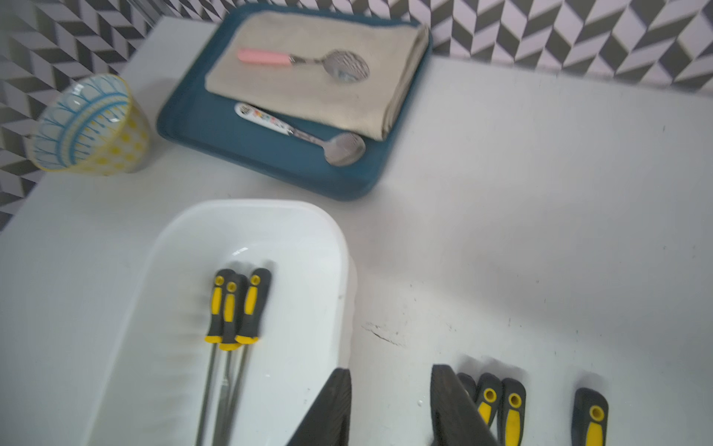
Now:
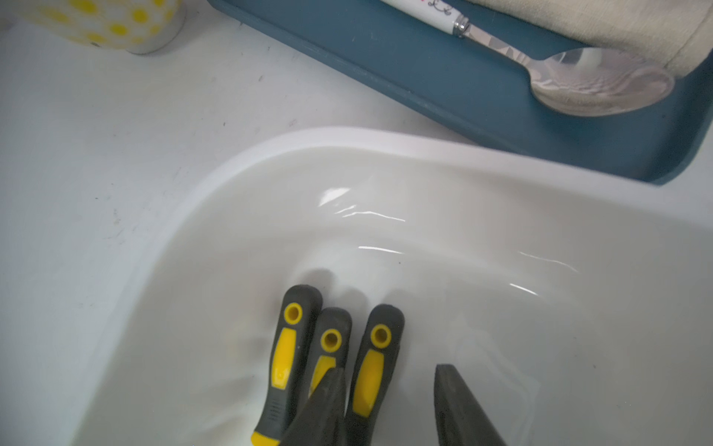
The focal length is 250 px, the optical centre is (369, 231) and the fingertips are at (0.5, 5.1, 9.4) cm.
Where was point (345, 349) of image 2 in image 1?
[241, 290]
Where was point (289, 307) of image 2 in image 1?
[217, 278]
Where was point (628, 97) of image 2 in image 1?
[356, 155]
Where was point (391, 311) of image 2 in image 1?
[262, 270]
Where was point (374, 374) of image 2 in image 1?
[252, 296]
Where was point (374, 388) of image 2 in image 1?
[253, 302]
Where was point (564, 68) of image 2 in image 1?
[335, 145]
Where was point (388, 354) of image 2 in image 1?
[261, 288]
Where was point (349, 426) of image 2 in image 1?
[243, 320]
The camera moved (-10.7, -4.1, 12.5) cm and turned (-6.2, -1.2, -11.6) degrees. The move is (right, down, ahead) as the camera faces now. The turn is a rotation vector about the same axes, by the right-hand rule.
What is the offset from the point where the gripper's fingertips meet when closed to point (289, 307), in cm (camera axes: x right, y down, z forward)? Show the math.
In image 1: (217, 278)
Lens distortion: small
Corrected for the turn = (217, 278) rotated by (6.2, 1.2, 11.6) degrees = (222, 220)
Parallax in y = 220 - 307 = -87 px
Pixels from centre = 220 - 231 = -11 px
Depth = (focal length * move down - pixels from centre * move ahead) / parallax = (250 * (-4.1) - (-11) * 12.5) / (-87) = (-1025 - (-137.5)) / (-87) = -887.5 / (-87) = 10.2 cm
Right of the camera ~ -3.3 cm
Down from the camera ~ 2.9 cm
From the fingertips = (right, down, depth) - fingertips = (-3.3, 2.9, 10.2) - (0.5, 5.1, 9.4) = (-3.8, -2.2, 0.8) cm
Between the fingers? no
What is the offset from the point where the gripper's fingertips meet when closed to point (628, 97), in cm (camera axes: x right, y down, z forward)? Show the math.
In image 1: (356, 155)
Lens distortion: small
Corrected for the turn = (356, 155) rotated by (6.2, 1.2, 11.6) degrees = (380, 124)
Parallax in x = 380 - 628 = -248 px
Pixels from centre = 380 - 369 = 11 px
Depth = (focal length * move right - pixels from centre * move ahead) / parallax = (250 * (-10.7) - 11 * 12.5) / (-248) = (-2675 - 137.5) / (-248) = -2812.5 / (-248) = 11.3 cm
Right of the camera ~ 11.7 cm
Down from the camera ~ -5.7 cm
From the fingertips = (right, down, depth) - fingertips = (11.7, -5.7, 11.3) - (0.5, 5.1, 9.4) = (11.2, -10.8, 1.9) cm
Between the fingers? no
